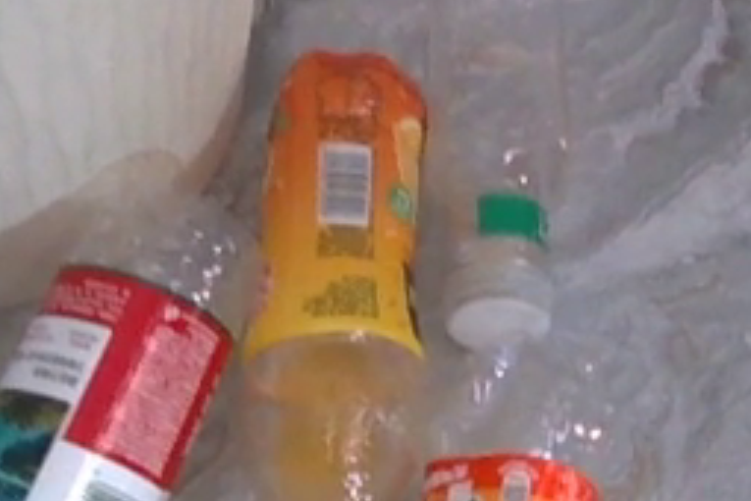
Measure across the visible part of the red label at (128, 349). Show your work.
Real size ≈ 5.1 cm
Opposite edges: (88, 447), (155, 286)
Apparent size = sqrt((155 - 88)^2 + (447 - 286)^2) = 174 px
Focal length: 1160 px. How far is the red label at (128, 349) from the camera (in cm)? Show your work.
Distance from the camera = focal length * real size / apparent size = 1160 * 5.1 / 174 = 34.0 cm
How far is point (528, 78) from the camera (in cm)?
54.2
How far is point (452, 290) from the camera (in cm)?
42.5
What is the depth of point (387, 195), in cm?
42.1
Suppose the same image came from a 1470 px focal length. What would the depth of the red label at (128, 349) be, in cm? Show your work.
Distance from the camera = focal length * real size / apparent size = 1470 * 5.1 / 174 = 43.1 cm
